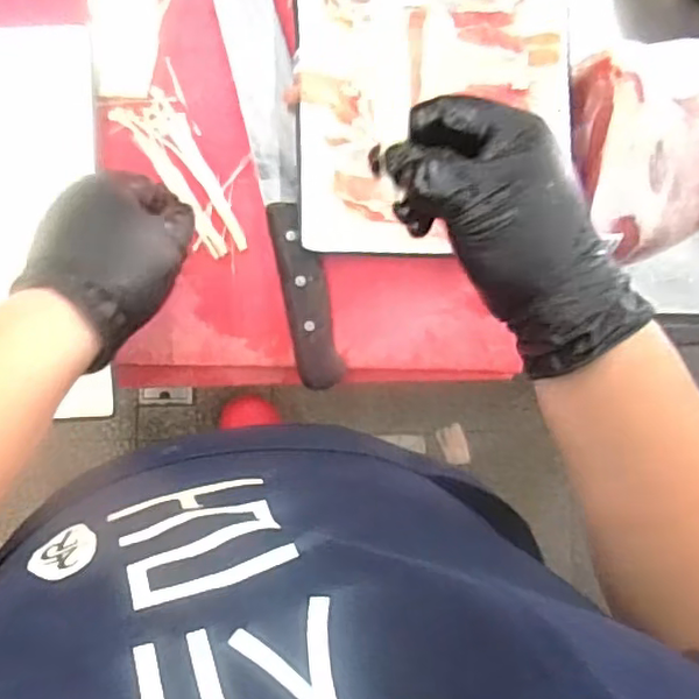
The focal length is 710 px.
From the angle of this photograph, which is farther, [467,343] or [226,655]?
[467,343]

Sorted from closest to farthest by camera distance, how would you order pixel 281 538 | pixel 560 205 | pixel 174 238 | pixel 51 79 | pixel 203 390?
pixel 281 538 → pixel 560 205 → pixel 174 238 → pixel 51 79 → pixel 203 390

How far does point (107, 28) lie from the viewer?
0.48 m

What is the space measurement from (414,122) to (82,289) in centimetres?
17.5

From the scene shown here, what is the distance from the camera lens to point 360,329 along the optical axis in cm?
52.0

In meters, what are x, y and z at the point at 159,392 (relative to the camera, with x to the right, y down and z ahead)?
(-0.343, 0.077, 1.241)

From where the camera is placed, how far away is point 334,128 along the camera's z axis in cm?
50.2

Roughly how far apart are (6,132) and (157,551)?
32.5 cm

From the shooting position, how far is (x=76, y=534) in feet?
1.02

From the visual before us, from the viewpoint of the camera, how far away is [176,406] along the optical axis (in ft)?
4.12

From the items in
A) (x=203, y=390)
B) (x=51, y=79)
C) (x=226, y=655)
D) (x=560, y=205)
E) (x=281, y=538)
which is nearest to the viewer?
(x=226, y=655)

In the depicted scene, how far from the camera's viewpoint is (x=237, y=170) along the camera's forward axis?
500 millimetres

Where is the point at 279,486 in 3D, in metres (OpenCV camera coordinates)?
(-0.034, 0.065, 0.334)

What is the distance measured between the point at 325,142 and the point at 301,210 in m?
0.05

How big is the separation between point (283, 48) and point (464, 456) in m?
0.99

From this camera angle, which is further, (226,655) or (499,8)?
(499,8)

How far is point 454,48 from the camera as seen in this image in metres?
0.53

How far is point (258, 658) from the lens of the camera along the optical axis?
0.25 m

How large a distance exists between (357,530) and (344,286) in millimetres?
256

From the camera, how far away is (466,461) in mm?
1370

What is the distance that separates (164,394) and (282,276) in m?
0.82

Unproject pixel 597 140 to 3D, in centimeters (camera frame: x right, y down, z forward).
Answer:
(17.5, -14.9, 53.8)

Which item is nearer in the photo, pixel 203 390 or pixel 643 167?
pixel 643 167
